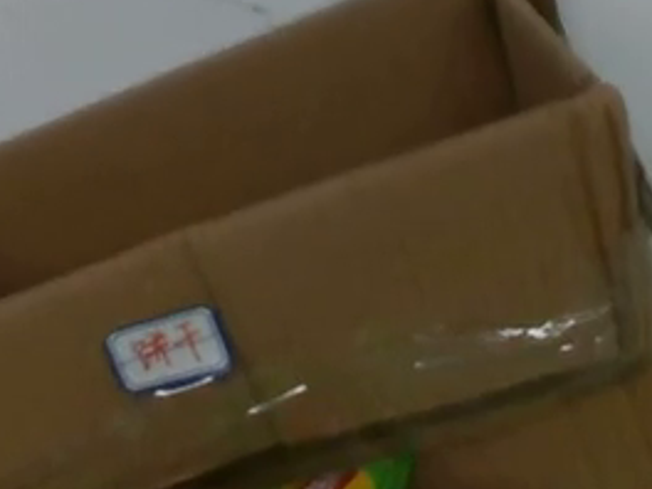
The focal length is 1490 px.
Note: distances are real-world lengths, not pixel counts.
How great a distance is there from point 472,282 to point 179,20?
0.240 meters

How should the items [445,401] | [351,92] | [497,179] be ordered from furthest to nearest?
1. [351,92]
2. [445,401]
3. [497,179]

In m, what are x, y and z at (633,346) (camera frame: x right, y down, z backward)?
(0.096, 0.032, -0.469)

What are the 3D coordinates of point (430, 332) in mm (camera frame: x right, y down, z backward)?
(33, 28, -469)

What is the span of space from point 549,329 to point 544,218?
3.9cm

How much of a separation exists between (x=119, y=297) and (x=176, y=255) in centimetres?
2.4

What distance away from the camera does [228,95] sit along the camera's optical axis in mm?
628

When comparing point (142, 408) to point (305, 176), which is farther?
point (305, 176)

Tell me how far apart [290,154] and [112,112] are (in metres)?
0.078

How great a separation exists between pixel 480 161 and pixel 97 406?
149 mm

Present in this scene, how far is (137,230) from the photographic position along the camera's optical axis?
658 millimetres

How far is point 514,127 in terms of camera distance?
438mm

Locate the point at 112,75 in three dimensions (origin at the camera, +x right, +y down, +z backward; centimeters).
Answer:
(-9.4, -7.4, -65.7)

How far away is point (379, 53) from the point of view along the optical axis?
61.8 cm

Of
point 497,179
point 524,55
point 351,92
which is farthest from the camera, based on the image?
point 351,92

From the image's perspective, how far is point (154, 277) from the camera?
0.461m

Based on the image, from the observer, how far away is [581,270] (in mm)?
458

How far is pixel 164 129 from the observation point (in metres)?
0.636

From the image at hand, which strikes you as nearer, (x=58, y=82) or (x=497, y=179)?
(x=497, y=179)

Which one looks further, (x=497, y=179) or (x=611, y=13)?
(x=611, y=13)

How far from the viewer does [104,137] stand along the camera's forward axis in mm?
638

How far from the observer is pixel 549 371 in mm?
474

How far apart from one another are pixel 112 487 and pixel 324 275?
0.108 m
